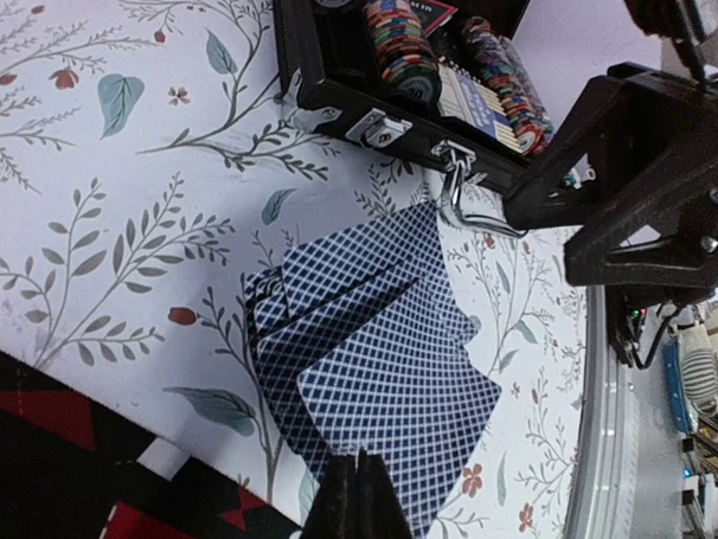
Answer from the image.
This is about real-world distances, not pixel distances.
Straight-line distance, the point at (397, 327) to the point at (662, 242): 11 cm.
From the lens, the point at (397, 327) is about 13 cm away.
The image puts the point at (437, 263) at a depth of 17 cm.
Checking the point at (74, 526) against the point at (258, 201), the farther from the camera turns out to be the point at (258, 201).
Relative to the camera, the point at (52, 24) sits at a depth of 11 cm.
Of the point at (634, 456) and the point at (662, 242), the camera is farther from the point at (634, 456).
